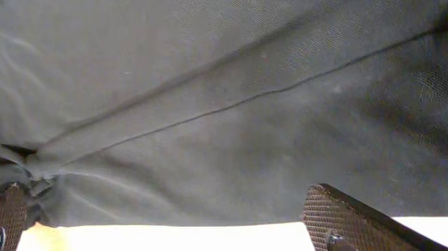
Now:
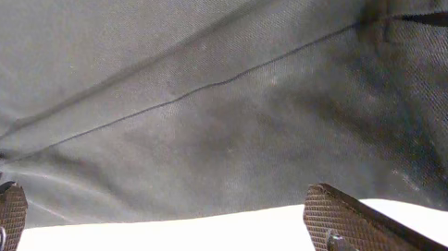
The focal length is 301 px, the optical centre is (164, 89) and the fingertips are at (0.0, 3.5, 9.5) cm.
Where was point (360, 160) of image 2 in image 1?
[437, 174]
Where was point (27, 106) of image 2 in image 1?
[82, 109]
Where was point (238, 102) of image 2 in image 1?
[298, 110]
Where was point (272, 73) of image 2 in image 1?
[335, 81]
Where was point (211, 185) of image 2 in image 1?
[266, 193]
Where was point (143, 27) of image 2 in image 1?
[201, 34]
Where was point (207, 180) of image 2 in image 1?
[262, 187]
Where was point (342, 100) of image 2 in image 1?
[415, 109]
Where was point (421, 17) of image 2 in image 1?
out of view
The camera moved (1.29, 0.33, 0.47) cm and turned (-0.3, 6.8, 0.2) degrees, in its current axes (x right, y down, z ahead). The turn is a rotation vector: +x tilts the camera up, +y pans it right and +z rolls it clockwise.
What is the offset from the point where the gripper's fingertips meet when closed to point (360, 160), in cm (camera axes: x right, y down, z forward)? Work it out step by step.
In image 1: (437, 174)
Lens distortion: small
Corrected for the turn = (437, 174) rotated by (0.3, -6.8, -0.2) degrees = (378, 164)
Disparity in x = 378 - 360 = 18 px
Pixels from centre = 378 - 164 = 214 px
Depth = (focal length * move right - pixels from centre * move ahead) / disparity = (301 * 1.29 - 214 * 0.47) / 18 = (388.29 - 100.58) / 18 = 287.71 / 18 = 16.0 cm
Right of the camera: about 10.6 cm
Down from the camera: about 3.8 cm
From the fingertips = (right, down, depth) - fingertips = (10.6, 3.8, 16.0) - (0.0, 3.5, 9.5) = (10.6, 0.3, 6.5) cm
Is that point where the fingertips would close? no
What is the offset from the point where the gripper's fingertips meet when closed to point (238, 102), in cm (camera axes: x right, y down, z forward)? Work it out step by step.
In image 1: (298, 110)
Lens distortion: small, but the point shifts too little to triangulate reliably
Depth by eye: about 17.7 cm
Right of the camera = (x - centre x) * depth / focal length = (238 - 164) * 17.7 / 301 = 4.4 cm
Down from the camera = (y - centre y) * depth / focal length = (102 - 89) * 17.7 / 301 = 0.8 cm
From the fingertips = (right, down, depth) - fingertips = (4.4, 0.8, 17.7) - (0.0, 3.5, 9.5) = (4.4, -2.7, 8.2) cm
Is that point where the fingertips would close? no
